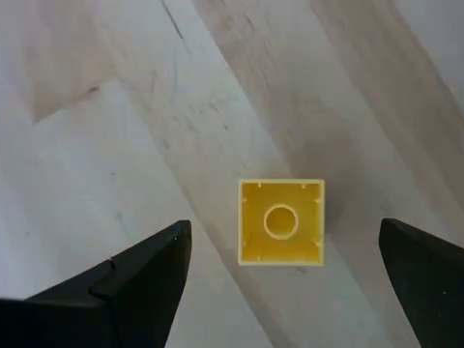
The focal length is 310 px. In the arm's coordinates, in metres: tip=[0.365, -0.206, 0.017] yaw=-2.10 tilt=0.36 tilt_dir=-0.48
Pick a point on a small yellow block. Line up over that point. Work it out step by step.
Small yellow block: pixel (281, 221)
Where the gripper would land: (285, 227)
Gap right in the picture ~ -0.002 m
Gap up in the picture ~ 0.003 m
Picture right, in the arm's axes = (cos(yaw), sin(yaw)) = (cos(-2.10), sin(-2.10)) = (-0.505, -0.863)
Picture up, in the arm's axes = (-sin(yaw), cos(yaw)) = (0.863, -0.505)
Move = gap right * picture right + gap up * picture up = -0.002 * (-0.505, -0.863) + 0.003 * (0.863, -0.505) = (0.004, 0.000) m
Goal = tip + move = (0.365, -0.206) + (0.004, 0.000) = (0.369, -0.206) m
Distance to move = sqrt(0.004**2 + 0.000**2) = 0.004 m
Lined up before the move (within 0.02 m)? 0.004 < 0.02, so yes
